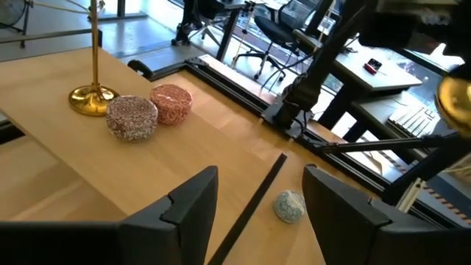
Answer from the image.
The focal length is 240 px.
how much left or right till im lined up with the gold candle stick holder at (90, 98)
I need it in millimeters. left 215
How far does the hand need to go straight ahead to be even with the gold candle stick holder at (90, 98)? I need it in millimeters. 229
